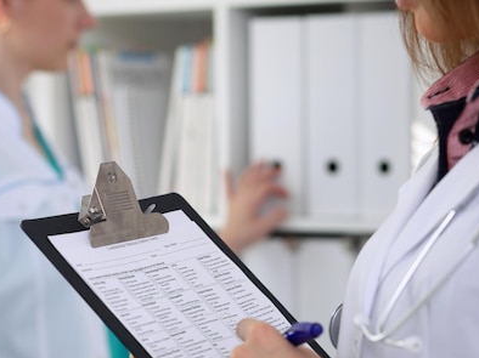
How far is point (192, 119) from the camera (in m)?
2.303
